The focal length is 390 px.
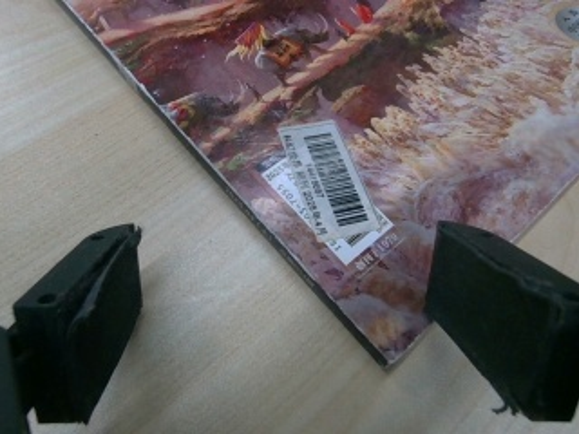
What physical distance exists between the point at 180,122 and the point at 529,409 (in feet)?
0.357

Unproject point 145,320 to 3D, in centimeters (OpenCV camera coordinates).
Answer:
(-3.7, 2.7, 9.8)

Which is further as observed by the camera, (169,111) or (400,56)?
(400,56)

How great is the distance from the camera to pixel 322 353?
10.1cm

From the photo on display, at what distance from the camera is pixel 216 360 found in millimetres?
97

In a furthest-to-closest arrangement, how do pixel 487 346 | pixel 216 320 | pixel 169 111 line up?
pixel 169 111 > pixel 216 320 > pixel 487 346

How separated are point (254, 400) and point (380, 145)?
83 millimetres

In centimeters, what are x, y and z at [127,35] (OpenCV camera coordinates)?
(-5.7, -6.5, 13.4)

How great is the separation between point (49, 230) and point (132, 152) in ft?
0.111

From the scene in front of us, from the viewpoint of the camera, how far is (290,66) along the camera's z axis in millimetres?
138

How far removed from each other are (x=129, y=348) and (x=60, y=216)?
1.73 inches

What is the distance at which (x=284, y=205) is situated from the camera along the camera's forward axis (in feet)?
0.367

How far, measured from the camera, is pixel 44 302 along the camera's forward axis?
59 mm

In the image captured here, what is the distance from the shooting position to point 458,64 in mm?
150

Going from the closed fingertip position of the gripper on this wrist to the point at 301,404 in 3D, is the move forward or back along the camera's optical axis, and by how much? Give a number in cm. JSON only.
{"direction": "back", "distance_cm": 1.8}

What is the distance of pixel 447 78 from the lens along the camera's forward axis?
14.5 centimetres

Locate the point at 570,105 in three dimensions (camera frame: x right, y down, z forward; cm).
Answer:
(9.9, -3.9, 14.7)

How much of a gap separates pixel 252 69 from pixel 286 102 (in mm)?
18

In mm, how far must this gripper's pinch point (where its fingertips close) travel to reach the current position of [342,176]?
26

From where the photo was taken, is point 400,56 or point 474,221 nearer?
point 474,221

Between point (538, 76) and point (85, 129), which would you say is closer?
point (85, 129)

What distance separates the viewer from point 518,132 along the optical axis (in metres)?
0.137

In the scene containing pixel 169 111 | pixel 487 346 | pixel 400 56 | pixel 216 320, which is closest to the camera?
pixel 487 346

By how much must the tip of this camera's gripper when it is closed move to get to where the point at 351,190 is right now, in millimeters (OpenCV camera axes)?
(19, -15, 3)

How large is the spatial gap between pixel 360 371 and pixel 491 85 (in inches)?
4.38

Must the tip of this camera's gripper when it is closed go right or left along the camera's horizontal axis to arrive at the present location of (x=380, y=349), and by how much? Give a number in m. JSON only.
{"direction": "right", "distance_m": 0.023}

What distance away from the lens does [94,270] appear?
0.069 metres
